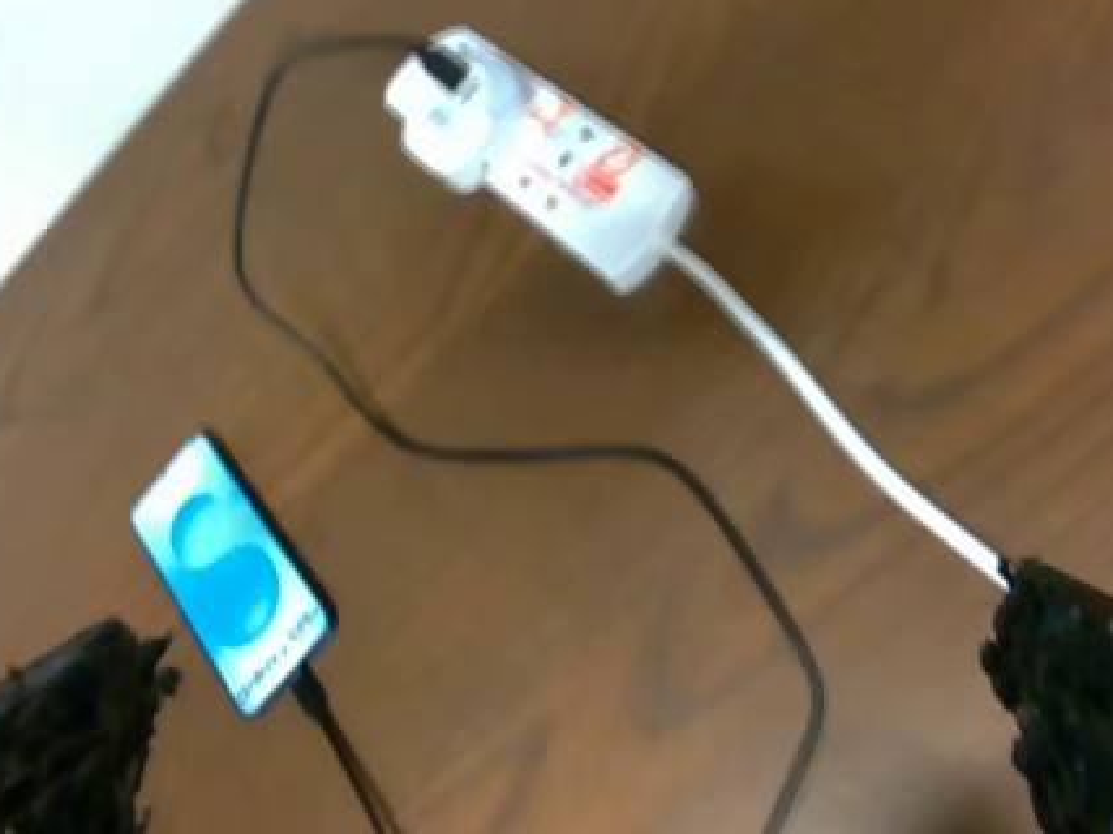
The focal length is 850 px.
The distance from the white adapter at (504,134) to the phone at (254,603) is 28.6 centimetres.
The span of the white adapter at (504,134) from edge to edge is 6.6 centimetres.
